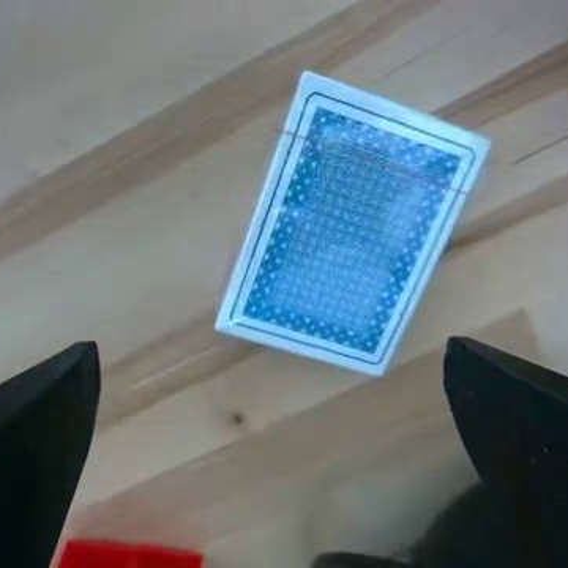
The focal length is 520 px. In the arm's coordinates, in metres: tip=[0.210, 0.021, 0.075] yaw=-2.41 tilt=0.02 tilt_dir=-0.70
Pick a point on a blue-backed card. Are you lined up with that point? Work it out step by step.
Blue-backed card: pixel (376, 164)
Going straight down, the gripper lands at: (268, 266)
Offset right in the image ≈ 0.034 m
Offset up in the image ≈ 0.035 m
Image right, in the arm's axes = (cos(yaw), sin(yaw)) = (cos(-2.41), sin(-2.41)) = (-0.744, -0.668)
Image up, in the arm's axes = (-sin(yaw), cos(yaw)) = (0.668, -0.744)
Move = offset right × image right + offset up × image up = 0.034 × (-0.744, -0.668) + 0.035 × (0.668, -0.744) = (-0.002, -0.049) m
New position = tip + move = (0.210, 0.021) + (-0.002, -0.049) = (0.208, -0.028) m
Length of the move = √((-0.002)² + (-0.049)²) = 0.049 m
Lined up (within 0.02 m)? 0.049 ≥ 0.02, so no
